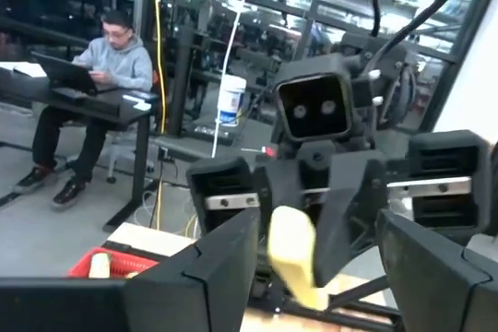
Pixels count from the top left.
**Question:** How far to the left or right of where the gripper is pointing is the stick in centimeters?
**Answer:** left 1 centimetre

